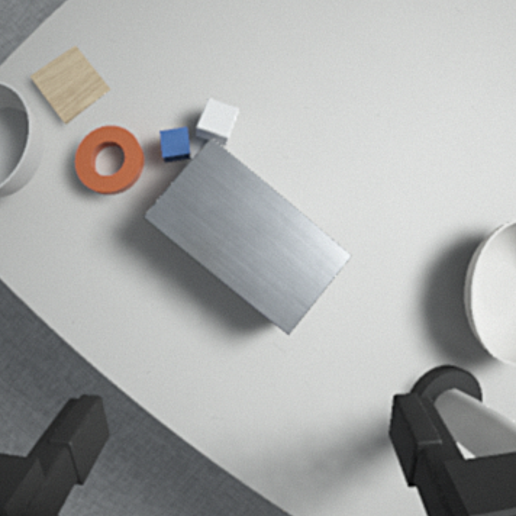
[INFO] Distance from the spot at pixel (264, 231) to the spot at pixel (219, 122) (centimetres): 10.8
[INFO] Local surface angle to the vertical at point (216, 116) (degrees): 90
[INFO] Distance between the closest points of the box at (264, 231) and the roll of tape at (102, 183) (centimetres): 3.5
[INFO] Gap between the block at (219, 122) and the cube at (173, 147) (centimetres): 0.8
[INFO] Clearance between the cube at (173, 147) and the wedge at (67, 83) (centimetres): 7.3
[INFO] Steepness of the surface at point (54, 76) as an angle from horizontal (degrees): 8
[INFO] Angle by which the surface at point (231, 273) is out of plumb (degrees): 90
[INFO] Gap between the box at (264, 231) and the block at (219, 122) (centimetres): 1.1
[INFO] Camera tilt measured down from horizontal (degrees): 83
